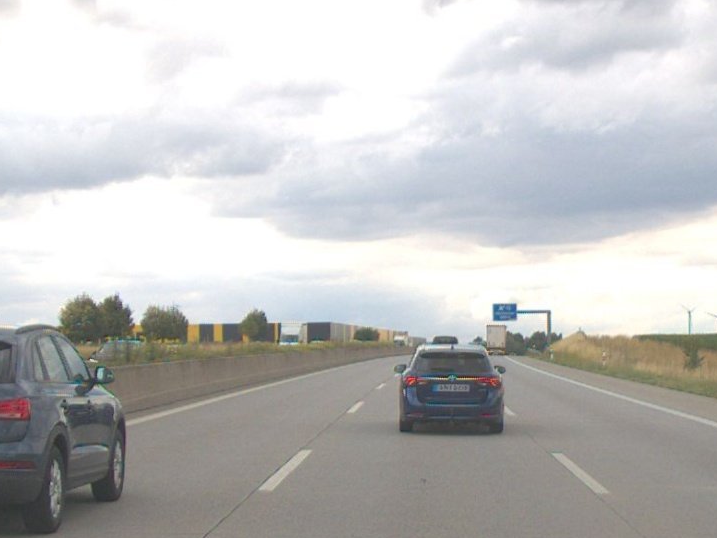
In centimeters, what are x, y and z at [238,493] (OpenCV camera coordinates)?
(-119, 214, 1610)

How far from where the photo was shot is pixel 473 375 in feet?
82.1

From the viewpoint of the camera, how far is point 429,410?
24.9 m

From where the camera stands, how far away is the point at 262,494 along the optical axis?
16046mm

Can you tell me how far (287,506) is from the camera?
14.9 metres

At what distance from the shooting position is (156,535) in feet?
41.3

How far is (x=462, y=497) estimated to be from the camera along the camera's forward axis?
15696 mm

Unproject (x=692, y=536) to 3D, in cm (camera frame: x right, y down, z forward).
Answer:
(266, 203, 1267)

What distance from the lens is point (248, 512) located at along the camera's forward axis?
1433 centimetres

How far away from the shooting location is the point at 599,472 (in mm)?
19279

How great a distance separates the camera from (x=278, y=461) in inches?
787
